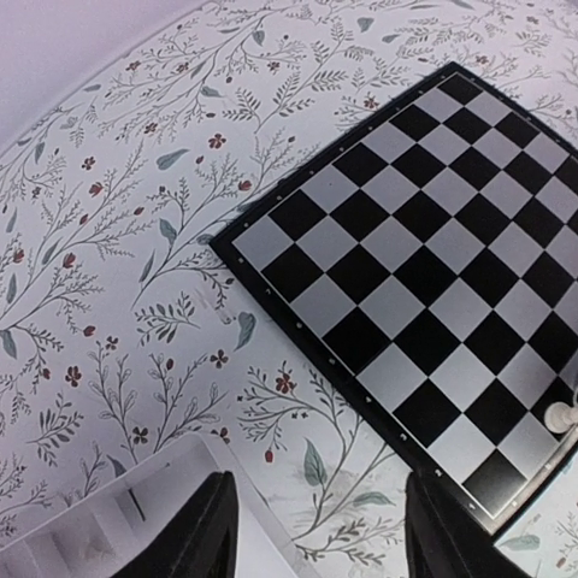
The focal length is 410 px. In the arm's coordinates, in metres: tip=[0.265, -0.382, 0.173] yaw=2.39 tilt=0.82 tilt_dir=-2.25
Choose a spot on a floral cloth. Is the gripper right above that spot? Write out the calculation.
Floral cloth: at (99, 337)
Where the gripper would land: (341, 457)
Error right in the image ≈ -0.190 m
Error up in the image ≈ 0.081 m
Image right, in the arm's axes = (cos(yaw), sin(yaw)) = (cos(2.39), sin(2.39)) = (-0.731, 0.683)
Image up, in the arm's axes = (-sin(yaw), cos(yaw)) = (-0.683, -0.731)
Move = error right × image right + error up × image up = -0.190 × (-0.731, 0.683) + 0.081 × (-0.683, -0.731) = (0.084, -0.189) m
New position = tip + move = (0.265, -0.382) + (0.084, -0.189) = (0.349, -0.571) m
Length of the move = √(0.084² + (-0.189)²) = 0.207 m
Lined up (within 0.02 m)? 0.207 ≥ 0.02, so no
